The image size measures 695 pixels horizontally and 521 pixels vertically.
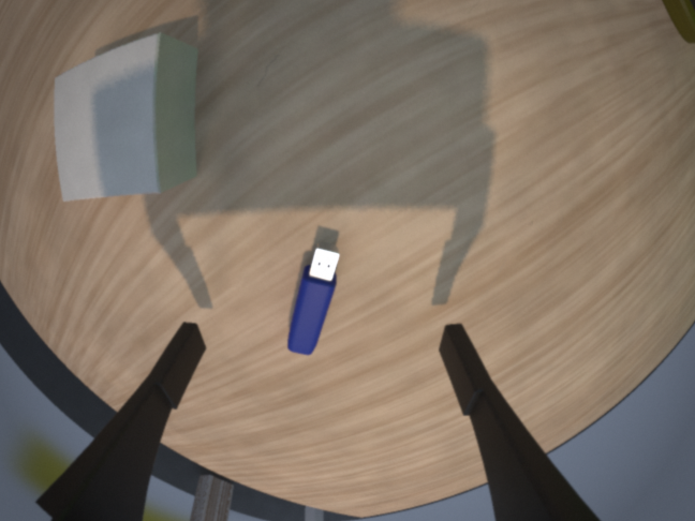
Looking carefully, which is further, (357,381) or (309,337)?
(357,381)

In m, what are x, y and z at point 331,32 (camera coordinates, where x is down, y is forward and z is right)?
(-0.076, 0.070, -0.006)

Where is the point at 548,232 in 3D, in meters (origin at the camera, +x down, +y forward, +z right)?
(-0.013, 0.107, 0.096)

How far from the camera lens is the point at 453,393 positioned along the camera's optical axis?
0.159 meters

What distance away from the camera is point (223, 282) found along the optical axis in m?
0.113

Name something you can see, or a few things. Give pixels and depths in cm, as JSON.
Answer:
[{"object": "plug", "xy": [313, 300], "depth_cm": 10.3}, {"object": "block", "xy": [127, 120], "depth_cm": 5.6}]

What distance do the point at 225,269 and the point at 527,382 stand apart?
215mm

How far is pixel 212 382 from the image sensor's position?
0.479 feet

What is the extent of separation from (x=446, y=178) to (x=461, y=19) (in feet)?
0.208

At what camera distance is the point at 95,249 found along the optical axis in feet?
0.335

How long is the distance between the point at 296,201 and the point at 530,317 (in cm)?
13.9

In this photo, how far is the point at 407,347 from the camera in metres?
0.135

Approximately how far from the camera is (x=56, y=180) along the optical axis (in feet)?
0.271

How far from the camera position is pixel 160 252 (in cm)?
10.5

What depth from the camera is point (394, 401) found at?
0.158m

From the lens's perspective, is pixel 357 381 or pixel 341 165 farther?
pixel 357 381

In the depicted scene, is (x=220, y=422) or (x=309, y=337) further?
(x=220, y=422)

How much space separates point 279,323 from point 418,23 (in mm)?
137
